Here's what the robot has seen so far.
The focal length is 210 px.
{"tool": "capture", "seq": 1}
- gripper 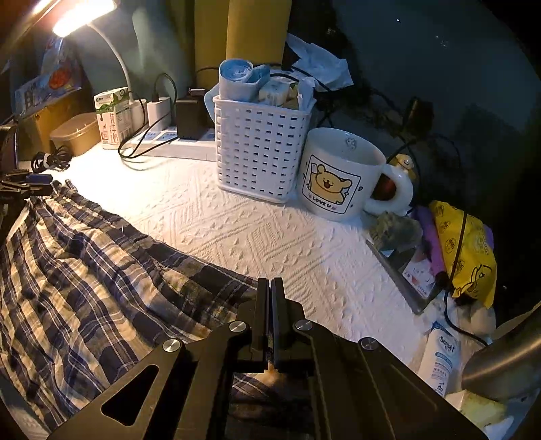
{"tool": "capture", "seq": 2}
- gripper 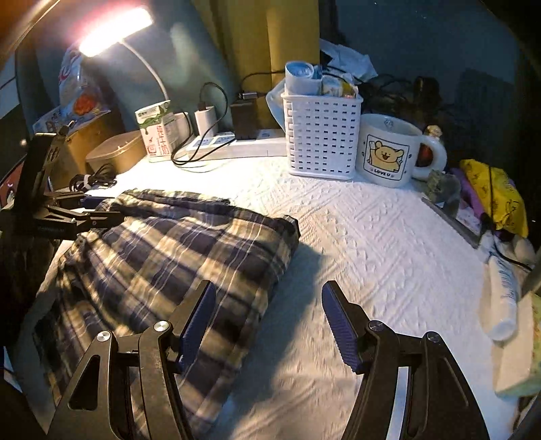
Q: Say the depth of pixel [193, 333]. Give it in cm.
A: In camera coordinates, pixel [193, 333] has a depth of 7.5 centimetres.
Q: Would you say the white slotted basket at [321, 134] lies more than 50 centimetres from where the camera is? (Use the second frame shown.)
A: No
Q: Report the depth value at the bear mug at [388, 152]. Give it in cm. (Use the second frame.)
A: The distance between the lens and the bear mug at [388, 152] is 22.2 centimetres.
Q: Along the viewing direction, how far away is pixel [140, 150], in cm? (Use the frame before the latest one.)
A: The distance between the lens and pixel [140, 150] is 28.1 centimetres.
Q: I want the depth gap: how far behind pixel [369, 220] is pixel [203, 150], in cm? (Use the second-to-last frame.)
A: Pixel [203, 150] is more remote from the camera than pixel [369, 220] by 4.0 centimetres.
